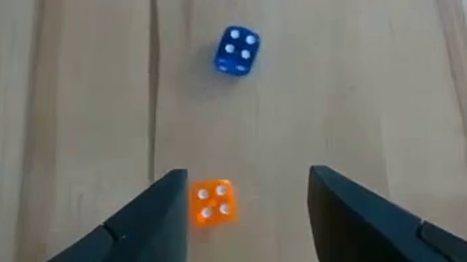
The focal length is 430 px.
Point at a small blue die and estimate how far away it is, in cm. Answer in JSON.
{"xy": [237, 52], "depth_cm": 15.3}
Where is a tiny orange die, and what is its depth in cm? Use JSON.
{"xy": [210, 193], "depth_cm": 14.7}
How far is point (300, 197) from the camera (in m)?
0.156
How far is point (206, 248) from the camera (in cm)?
14.8
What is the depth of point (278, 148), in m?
0.159
